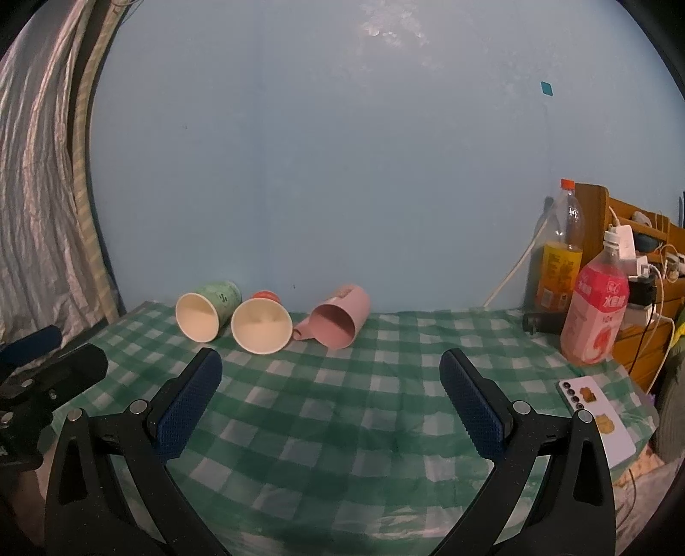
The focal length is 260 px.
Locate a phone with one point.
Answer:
[597,419]

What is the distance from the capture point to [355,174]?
42.4cm

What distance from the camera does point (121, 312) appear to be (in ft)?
1.923

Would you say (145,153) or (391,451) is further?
(145,153)

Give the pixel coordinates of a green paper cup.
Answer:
(206, 310)

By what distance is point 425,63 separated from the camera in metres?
0.334

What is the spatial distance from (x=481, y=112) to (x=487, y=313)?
14.89 inches

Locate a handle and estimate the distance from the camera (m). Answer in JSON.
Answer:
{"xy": [302, 330], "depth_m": 0.401}

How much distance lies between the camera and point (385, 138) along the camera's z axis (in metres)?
0.396

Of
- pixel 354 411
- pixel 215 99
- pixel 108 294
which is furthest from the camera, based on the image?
pixel 108 294

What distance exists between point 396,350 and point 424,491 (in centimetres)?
22.7

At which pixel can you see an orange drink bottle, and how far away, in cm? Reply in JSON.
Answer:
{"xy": [559, 252], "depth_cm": 33.9}

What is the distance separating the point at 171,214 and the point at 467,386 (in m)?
0.601

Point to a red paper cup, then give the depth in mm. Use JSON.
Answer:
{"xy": [262, 323], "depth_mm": 408}

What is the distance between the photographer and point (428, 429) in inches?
8.97

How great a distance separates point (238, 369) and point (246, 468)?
165 mm

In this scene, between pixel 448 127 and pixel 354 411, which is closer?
pixel 354 411

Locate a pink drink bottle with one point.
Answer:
(597, 308)

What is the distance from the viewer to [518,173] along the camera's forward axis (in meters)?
0.375

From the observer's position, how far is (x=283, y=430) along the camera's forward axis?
240 mm

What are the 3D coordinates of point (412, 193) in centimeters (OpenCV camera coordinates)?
(13.7, -14.4, 42.1)

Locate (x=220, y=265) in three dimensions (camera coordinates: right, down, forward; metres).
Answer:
(-0.231, -0.026, 0.512)

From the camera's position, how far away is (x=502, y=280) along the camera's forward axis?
0.445 meters
